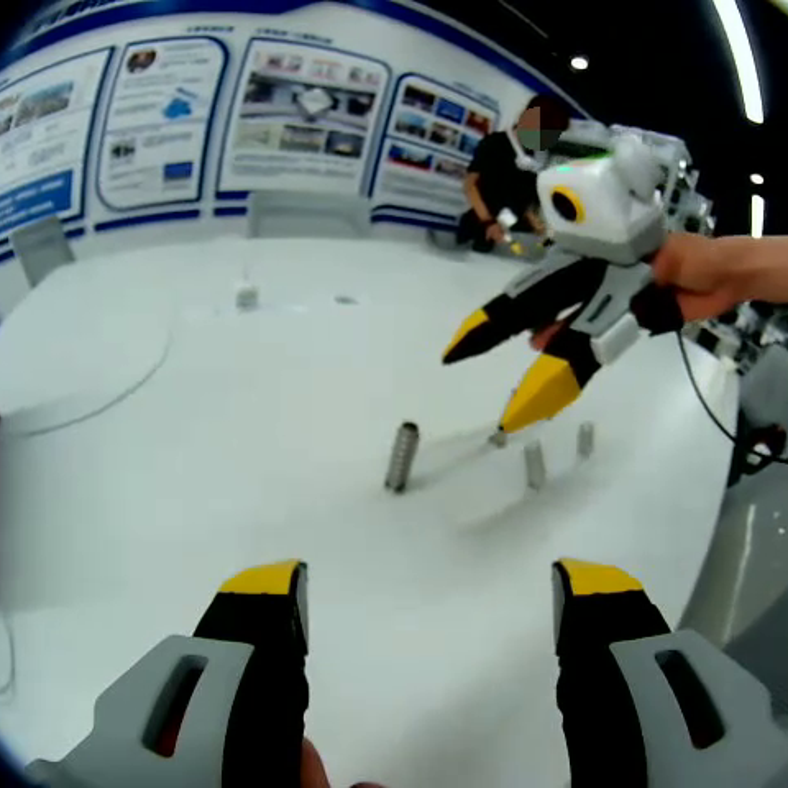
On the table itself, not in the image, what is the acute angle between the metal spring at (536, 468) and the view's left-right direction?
78°.

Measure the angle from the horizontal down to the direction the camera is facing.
33°.

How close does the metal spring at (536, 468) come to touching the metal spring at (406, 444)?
10.7 cm.

